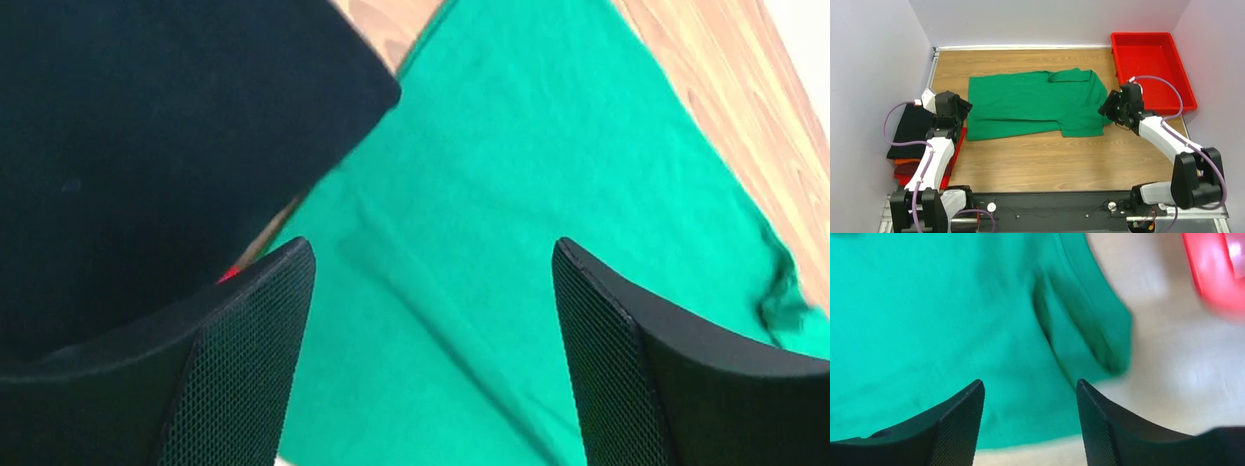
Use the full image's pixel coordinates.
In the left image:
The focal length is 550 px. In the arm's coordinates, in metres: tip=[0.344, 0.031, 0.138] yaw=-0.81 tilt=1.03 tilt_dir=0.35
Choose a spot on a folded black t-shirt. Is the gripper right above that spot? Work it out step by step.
Folded black t-shirt: pixel (140, 77)
Spot straight below the gripper: (292, 230)
Gap right in the picture ≈ -0.066 m
Gap up in the picture ≈ 0.048 m
Picture right, in the arm's axes = (cos(yaw), sin(yaw)) = (cos(-0.81), sin(-0.81)) = (0.689, -0.724)
Picture up, in the arm's axes = (-sin(yaw), cos(yaw)) = (0.724, 0.689)
Move = gap right × picture right + gap up × picture up = -0.066 × (0.689, -0.724) + 0.048 × (0.724, 0.689) = (-0.011, 0.081) m
Goal = tip + move = (0.344, 0.031) + (-0.011, 0.081) = (0.333, 0.112) m
Distance to move = √((-0.011)² + 0.081²) = 0.082 m
Lined up (within 0.02 m)? 0.082 ≥ 0.02, so no
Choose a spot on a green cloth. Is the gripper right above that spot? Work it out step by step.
Green cloth: pixel (563, 161)
Spot straight below the gripper: (292, 230)
Gap right in the picture ≈ 0.169 m
Gap up in the picture ≈ 0.037 m
Picture right, in the arm's axes = (cos(yaw), sin(yaw)) = (cos(-0.81), sin(-0.81)) = (0.689, -0.724)
Picture up, in the arm's axes = (-sin(yaw), cos(yaw)) = (0.724, 0.689)
Move = gap right × picture right + gap up × picture up = 0.169 × (0.689, -0.724) + 0.037 × (0.724, 0.689) = (0.143, -0.097) m
Goal = tip + move = (0.344, 0.031) + (0.143, -0.097) = (0.487, -0.066) m
Distance to move = √(0.143² + (-0.097)²) = 0.173 m
Lined up (within 0.02 m)? 0.173 ≥ 0.02, so no
